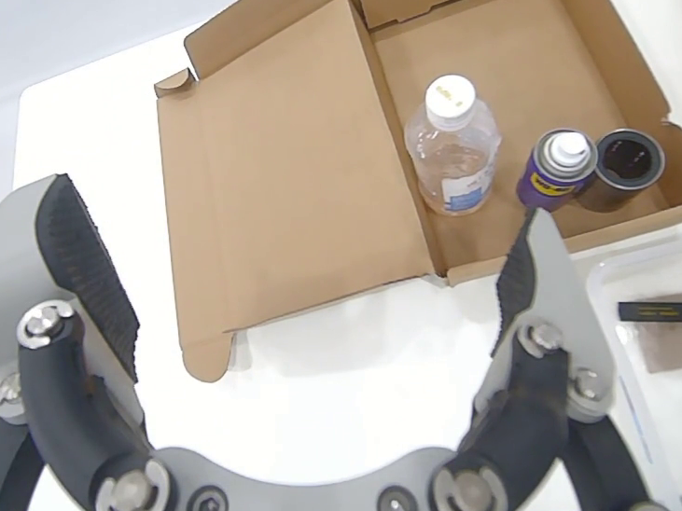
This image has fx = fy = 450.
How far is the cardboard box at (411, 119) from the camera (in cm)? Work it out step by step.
Real size ≈ 49.0 cm
Endpoints: (166, 203), (635, 43)
Size in pixels = √((635 − 166)² + (203 − 43)²) = 496 px
Depth = focal length × real size ÷ size in pixels = 450 × 49.0 ÷ 496 = 44.5 cm
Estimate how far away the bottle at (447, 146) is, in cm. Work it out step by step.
Real size ≈ 6.1 cm
Endpoints: (413, 158), (497, 131)
Size in pixels = √((497 − 413)² + (158 − 131)²) = 88 px
Depth = focal length × real size ÷ size in pixels = 450 × 6.1 ÷ 88 = 31.2 cm
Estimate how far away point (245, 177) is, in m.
0.48
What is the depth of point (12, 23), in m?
2.04
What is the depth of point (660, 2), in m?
0.44
